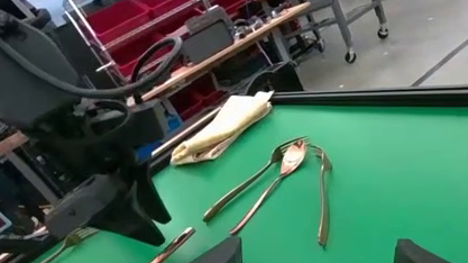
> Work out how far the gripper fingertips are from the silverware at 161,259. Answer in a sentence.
Distance from the claw tips to the silverware at 161,259 is estimated at 0.337 meters.
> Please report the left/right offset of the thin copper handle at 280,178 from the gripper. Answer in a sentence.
I need to move sideways to line up with the thin copper handle at 280,178, and the move is 0.015 meters to the left.
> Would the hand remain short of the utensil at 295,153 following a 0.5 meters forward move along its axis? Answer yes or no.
no
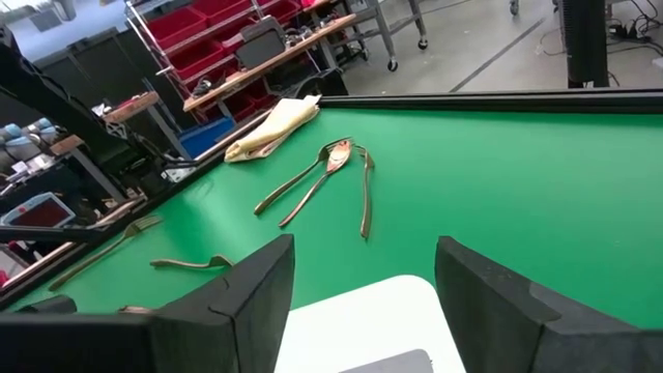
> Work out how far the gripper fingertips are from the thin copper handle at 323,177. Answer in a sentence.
Distance from the claw tips to the thin copper handle at 323,177 is estimated at 0.347 meters.
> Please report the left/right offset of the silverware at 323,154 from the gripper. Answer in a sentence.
I need to move sideways to line up with the silverware at 323,154, and the move is 0.025 meters to the left.
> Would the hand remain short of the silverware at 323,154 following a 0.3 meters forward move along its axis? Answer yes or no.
yes
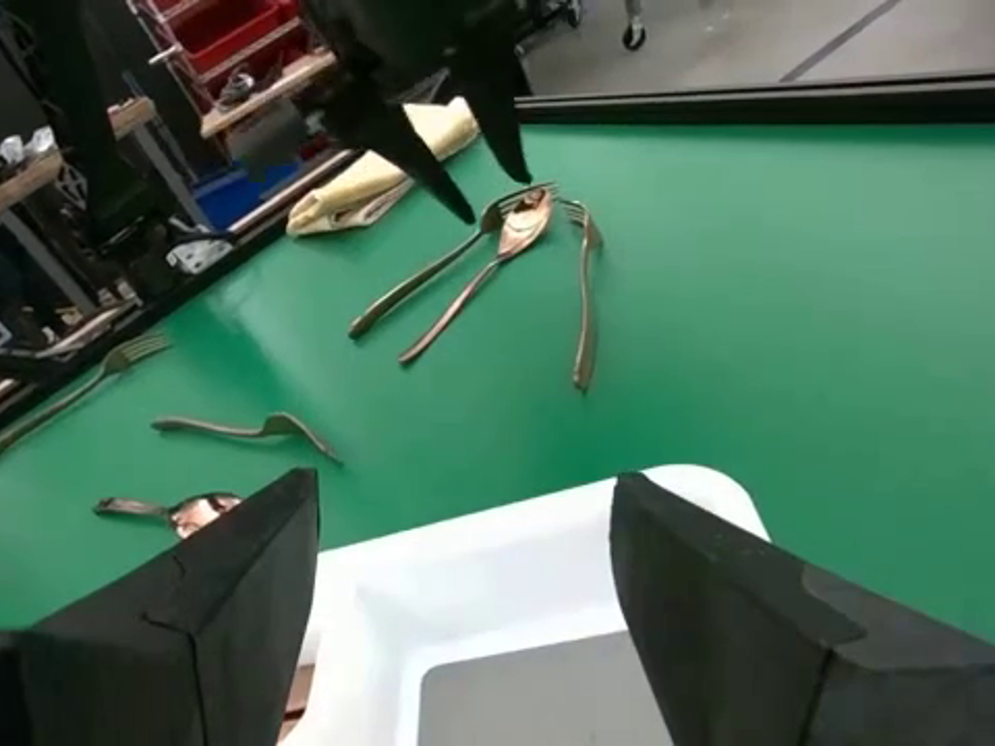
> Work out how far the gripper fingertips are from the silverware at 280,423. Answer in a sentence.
Distance from the claw tips to the silverware at 280,423 is estimated at 0.304 meters.
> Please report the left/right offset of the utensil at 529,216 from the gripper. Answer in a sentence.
I need to move sideways to line up with the utensil at 529,216, and the move is 0.075 meters to the right.
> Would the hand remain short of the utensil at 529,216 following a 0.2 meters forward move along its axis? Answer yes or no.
yes
